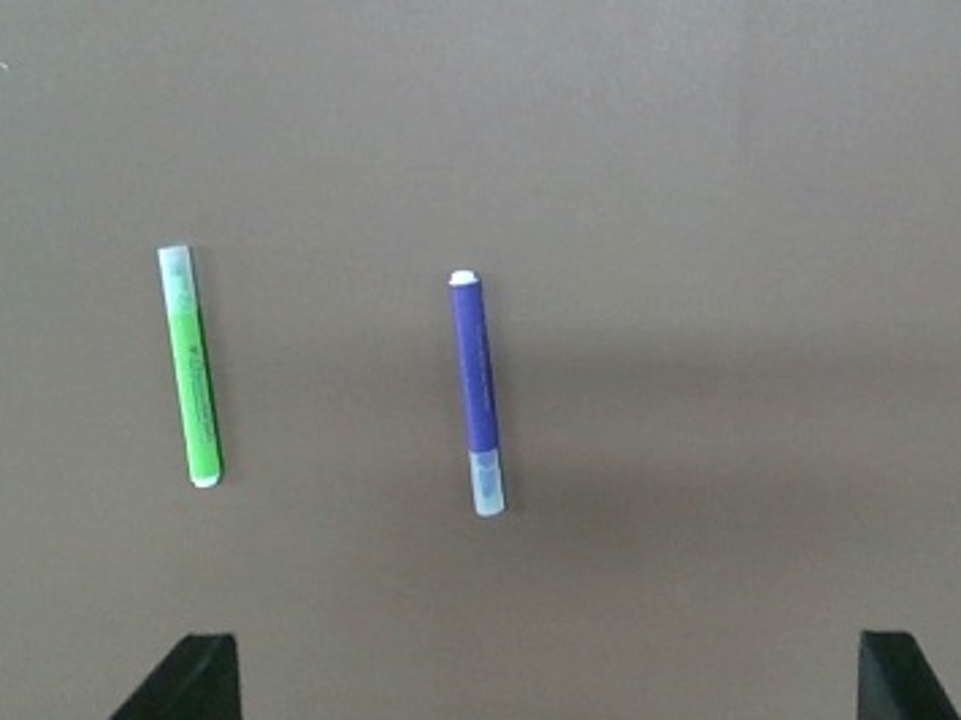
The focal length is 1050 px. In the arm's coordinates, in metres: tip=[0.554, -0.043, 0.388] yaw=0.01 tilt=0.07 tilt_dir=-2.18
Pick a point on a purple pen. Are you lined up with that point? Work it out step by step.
Purple pen: at (466, 290)
Where the gripper would land: (630, 267)
Error right in the image ≈ -0.086 m
Error up in the image ≈ -0.010 m
Image right, in the arm's axes = (cos(yaw), sin(yaw)) = (cos(0.01), sin(0.01)) = (1.000, 0.010)
Image up, in the arm's axes = (-sin(yaw), cos(yaw)) = (-0.010, 1.000)
Move = error right × image right + error up × image up = -0.086 × (1.000, 0.010) + (-0.010) × (-0.010, 1.000) = (-0.086, -0.011) m
New position = tip + move = (0.554, -0.043) + (-0.086, -0.011) = (0.468, -0.054) m
Length of the move = √((-0.086)² + (-0.011)²) = 0.087 m
Lined up (within 0.02 m)? 0.087 ≥ 0.02, so no
